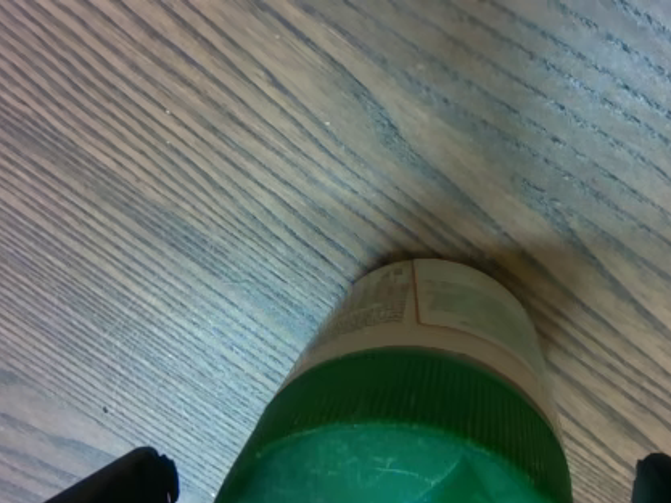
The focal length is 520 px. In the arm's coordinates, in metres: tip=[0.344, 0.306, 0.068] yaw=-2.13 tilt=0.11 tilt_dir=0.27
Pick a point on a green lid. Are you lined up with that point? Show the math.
Green lid: pixel (398, 479)
Spot straight below the gripper: (412, 478)
Offset right in the picture: about -0.001 m
Offset up in the picture: about 0.013 m
Picture right, in the arm's axes = (cos(yaw), sin(yaw)) = (cos(-2.13), sin(-2.13)) = (-0.531, -0.848)
Picture up, in the arm's axes = (-sin(yaw), cos(yaw)) = (0.848, -0.531)
Move = offset right * picture right + offset up * picture up = -0.001 * (-0.531, -0.848) + 0.013 * (0.848, -0.531) = (0.012, -0.006) m
Target = tip + move = (0.344, 0.306) + (0.012, -0.006) = (0.356, 0.300) m
Distance to move = sqrt(0.012^2 + (-0.006)^2) = 0.013 m
Lined up (within 0.02 m)? 0.013 < 0.02, so yes
